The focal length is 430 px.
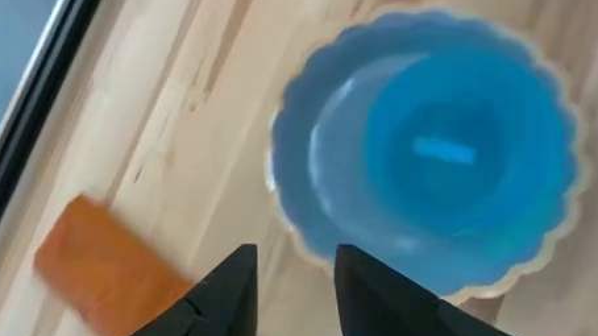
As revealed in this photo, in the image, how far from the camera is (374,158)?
0.335m

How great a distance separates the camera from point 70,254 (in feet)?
1.057

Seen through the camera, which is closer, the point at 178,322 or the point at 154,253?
the point at 178,322

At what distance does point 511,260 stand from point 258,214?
18.5 cm

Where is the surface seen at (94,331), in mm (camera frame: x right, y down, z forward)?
(-161, 128, 315)

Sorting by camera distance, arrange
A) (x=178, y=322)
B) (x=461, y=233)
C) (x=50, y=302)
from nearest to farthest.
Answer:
(x=178, y=322) → (x=461, y=233) → (x=50, y=302)

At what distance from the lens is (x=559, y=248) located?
1.018 feet

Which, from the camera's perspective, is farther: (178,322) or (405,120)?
(405,120)

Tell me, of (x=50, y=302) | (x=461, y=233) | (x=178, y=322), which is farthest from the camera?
(x=50, y=302)

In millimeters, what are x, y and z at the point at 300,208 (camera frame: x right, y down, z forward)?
(1, 32, 330)

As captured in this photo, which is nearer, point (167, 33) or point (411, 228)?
point (411, 228)

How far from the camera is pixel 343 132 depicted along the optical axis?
0.342 m

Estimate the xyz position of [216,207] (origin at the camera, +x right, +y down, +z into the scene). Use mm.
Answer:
(-68, 32, 344)

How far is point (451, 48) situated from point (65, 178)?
0.338 metres

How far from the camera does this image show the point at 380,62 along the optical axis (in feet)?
1.138

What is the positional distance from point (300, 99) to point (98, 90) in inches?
7.34

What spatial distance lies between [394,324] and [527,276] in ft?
0.926

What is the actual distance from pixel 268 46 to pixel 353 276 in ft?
1.010

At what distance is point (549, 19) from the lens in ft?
1.133

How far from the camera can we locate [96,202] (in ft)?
1.164

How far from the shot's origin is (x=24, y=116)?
366 mm

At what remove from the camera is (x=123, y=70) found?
1.239 feet

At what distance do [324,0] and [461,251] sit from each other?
0.229 m
